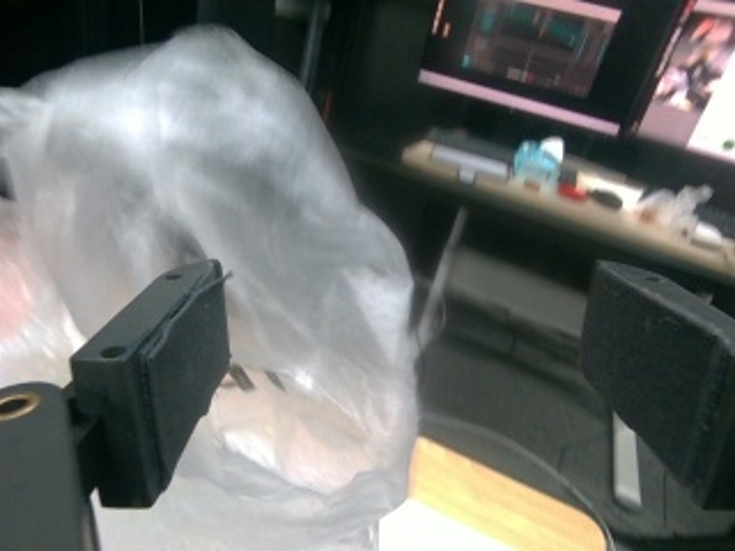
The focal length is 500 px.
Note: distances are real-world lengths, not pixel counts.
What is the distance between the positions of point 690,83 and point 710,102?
0.225ft

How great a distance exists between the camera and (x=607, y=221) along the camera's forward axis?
111.0 centimetres

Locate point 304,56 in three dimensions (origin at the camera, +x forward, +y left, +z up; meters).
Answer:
(1.918, 0.244, 0.847)

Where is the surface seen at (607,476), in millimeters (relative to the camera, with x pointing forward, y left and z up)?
(1453, -700, -587)

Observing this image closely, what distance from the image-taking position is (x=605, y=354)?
9.6 cm

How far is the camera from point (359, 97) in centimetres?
198.1

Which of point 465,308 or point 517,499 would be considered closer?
point 517,499

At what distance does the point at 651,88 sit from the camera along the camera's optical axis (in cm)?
130.9

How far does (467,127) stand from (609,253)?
772 mm

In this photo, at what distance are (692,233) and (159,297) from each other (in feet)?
4.237

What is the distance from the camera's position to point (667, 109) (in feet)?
4.274

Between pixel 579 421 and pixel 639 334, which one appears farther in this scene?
pixel 579 421

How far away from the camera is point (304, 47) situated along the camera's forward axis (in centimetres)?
190.7

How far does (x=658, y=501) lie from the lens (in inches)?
54.96

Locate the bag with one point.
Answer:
[223, 228]

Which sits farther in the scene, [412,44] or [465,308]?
[465,308]

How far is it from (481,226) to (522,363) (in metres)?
0.568

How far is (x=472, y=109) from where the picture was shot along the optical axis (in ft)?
5.369
